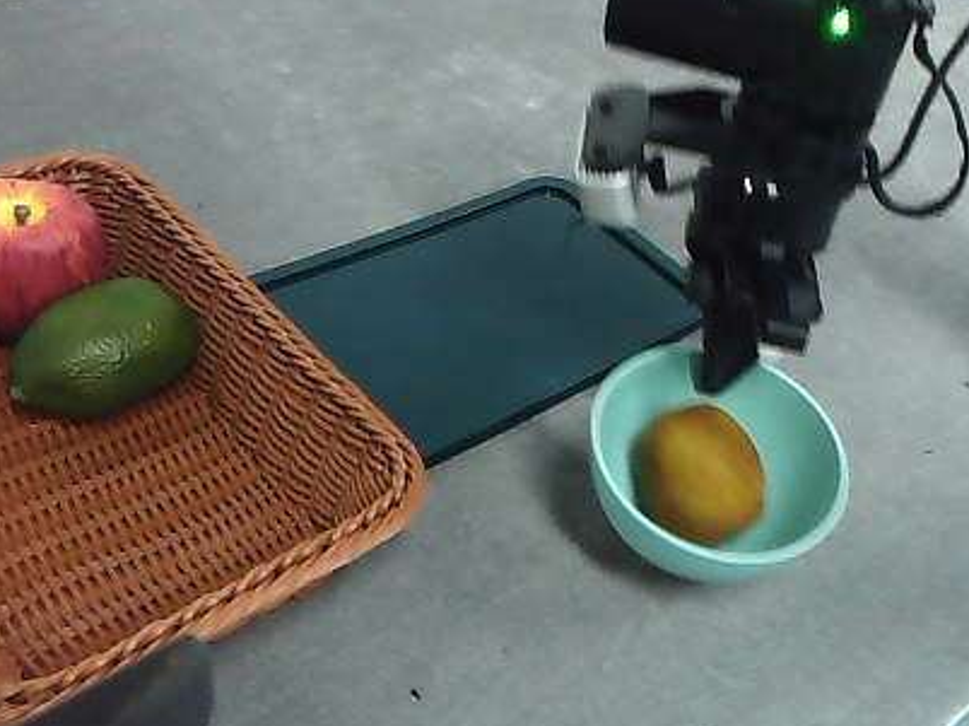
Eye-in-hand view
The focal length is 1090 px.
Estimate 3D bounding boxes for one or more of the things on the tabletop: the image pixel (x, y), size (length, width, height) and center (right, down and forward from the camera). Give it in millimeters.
mint green bowl: [801, 449], [121, 116, 61], [106, 61, 511] mm

